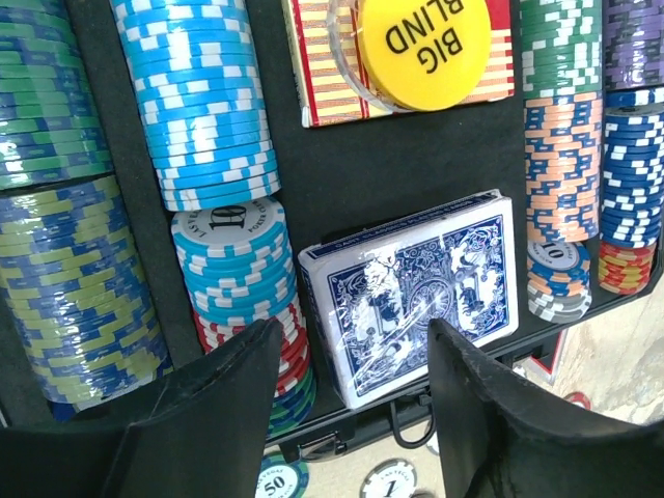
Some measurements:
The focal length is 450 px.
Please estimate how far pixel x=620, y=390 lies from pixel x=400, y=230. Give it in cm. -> Estimated: 30.7 cm.
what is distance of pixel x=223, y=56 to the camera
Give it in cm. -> I'd estimate 13.7 cm.
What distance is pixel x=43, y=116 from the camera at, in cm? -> Roughly 12.9 cm from the viewpoint.
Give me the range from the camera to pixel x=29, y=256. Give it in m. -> The camera is 0.133 m from pixel x=29, y=256.
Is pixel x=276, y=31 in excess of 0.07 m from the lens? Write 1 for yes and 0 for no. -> 1
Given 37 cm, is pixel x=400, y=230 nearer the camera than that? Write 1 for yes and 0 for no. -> 1
